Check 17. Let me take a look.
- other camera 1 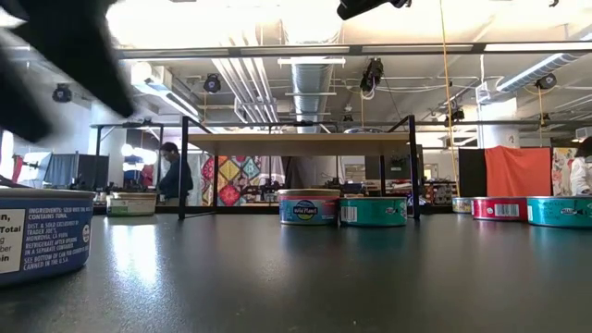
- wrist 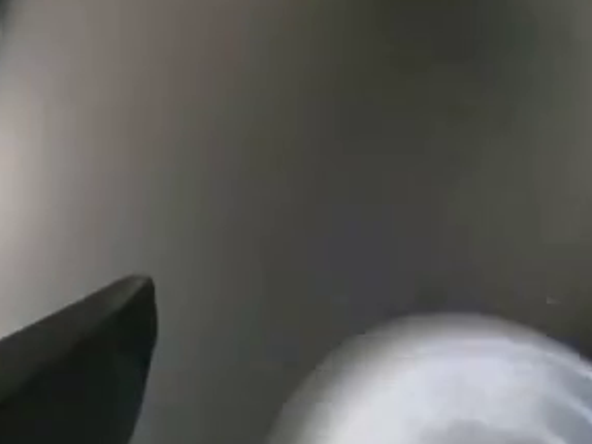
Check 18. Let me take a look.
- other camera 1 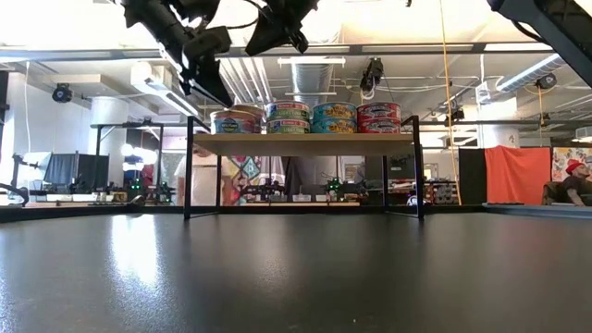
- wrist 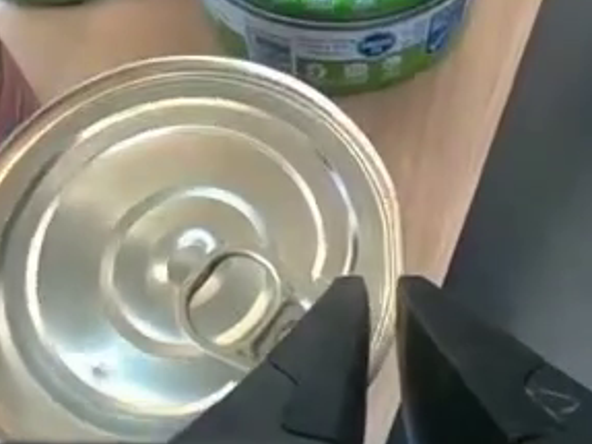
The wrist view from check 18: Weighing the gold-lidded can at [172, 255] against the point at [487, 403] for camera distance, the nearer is the point at [487, 403].
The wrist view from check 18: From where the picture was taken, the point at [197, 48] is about 19.3 centimeters away.
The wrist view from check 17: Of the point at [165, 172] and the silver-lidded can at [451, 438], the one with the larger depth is the point at [165, 172].
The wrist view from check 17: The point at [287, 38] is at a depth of 19.6 centimeters.
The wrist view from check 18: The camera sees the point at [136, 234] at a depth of 13.2 centimeters.
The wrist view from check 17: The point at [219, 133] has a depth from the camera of 20.2 centimeters.
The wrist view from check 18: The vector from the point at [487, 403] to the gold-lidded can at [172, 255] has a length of 8.0 centimeters.
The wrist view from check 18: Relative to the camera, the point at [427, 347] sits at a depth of 8.1 centimeters.
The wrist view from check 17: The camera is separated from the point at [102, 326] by 8.7 centimeters.
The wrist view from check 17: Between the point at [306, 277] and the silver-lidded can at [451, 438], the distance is 5.5 centimeters.
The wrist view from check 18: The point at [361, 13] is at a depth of 15.2 centimeters.
